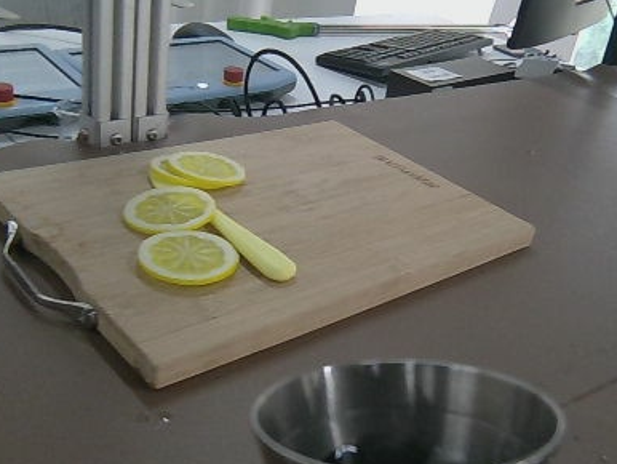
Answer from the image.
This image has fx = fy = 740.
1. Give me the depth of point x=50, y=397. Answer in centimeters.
36.0
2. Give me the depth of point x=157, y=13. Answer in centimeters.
59.4
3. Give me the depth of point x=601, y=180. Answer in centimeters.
71.8
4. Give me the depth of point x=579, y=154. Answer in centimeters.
77.6
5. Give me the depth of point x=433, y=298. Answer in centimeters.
48.5
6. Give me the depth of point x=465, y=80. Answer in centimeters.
112.3
